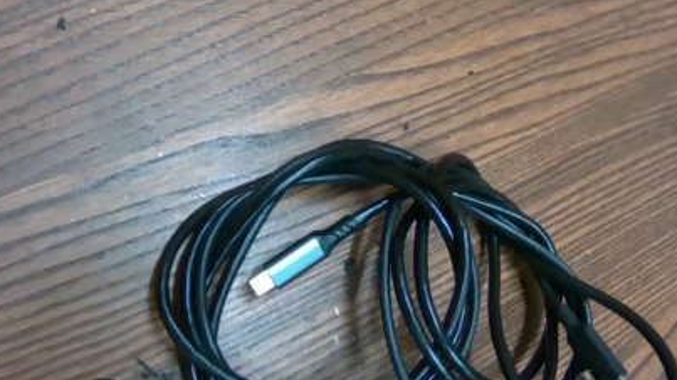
Prompt: Does the silver-tipped plug near (294, 264) appear deeper in the image than the point at (266, 21)?
Response: Nope

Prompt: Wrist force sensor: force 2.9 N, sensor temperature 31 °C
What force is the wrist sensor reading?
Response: The wrist sensor reads a force of 2.9 N.

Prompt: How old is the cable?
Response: Can't tell from a photo.

Prompt: Is the point at (356, 301) less than 400 mm away from where the picture was taken?
Response: Yep

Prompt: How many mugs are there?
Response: There are no mugs in view.

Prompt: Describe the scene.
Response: A long black cable lies loosely coiled on a brown wood-grain surface. One end, with a silver-coloured plug, points to the lower left inside the coil. A few small dark specks are scattered on the surface.

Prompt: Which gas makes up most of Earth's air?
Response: Nitrogen.

Prompt: Depth of the point at (466, 237) from the viewer, in mm?
Response: Approx. 184 mm

